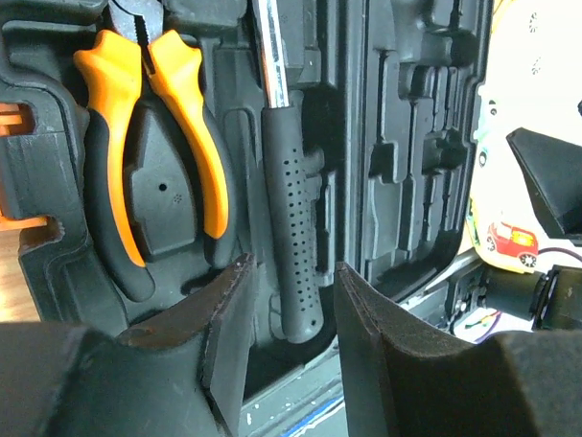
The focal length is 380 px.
Question: Depth-wise, the hammer at (291, 227) or the orange pliers at (197, 141): which comes first?
A. the orange pliers B. the hammer
Answer: A

Question: Taking the spot at pixel (294, 217) as the closer one, how much farther is the spot at pixel (436, 20)?
A. 0.8cm B. 6.7cm C. 3.3cm D. 1.7cm
Answer: B

Question: What's the depth to the spot at pixel (198, 30)?
A. 3.4cm B. 13.6cm C. 6.8cm
Answer: B

Question: Determine the distance from the orange pliers at (197, 141) to the hammer at (291, 227).
A. 5.4cm B. 3.1cm C. 1.7cm
Answer: A

